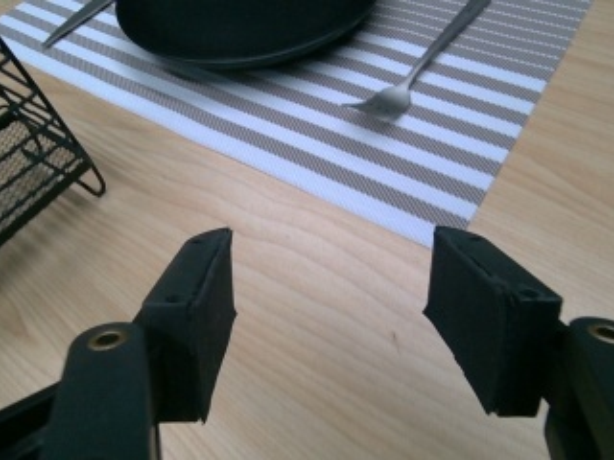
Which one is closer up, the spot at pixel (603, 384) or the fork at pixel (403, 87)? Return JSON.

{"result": "spot at pixel (603, 384)"}

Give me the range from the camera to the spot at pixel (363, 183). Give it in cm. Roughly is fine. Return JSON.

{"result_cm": 24}

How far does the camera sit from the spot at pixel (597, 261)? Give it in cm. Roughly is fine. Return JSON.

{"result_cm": 20}

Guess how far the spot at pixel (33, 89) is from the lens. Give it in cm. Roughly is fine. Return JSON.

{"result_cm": 20}

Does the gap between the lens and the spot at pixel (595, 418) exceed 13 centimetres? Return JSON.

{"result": false}

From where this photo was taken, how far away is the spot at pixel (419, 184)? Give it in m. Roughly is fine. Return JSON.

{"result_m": 0.24}

